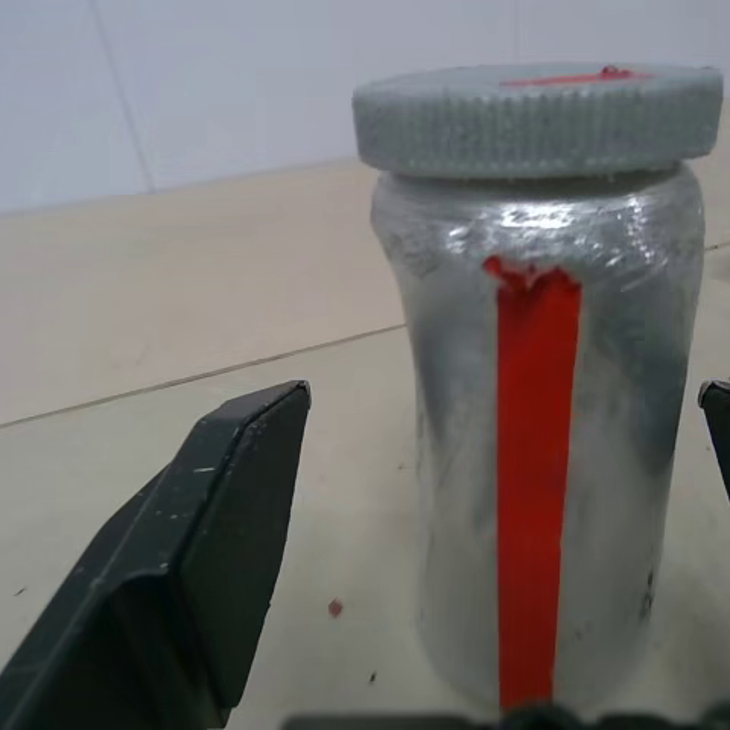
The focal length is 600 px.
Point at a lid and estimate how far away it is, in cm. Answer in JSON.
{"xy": [537, 116], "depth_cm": 6.1}
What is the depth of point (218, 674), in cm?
6.6
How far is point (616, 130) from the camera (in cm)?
6.2
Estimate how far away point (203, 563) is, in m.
0.06
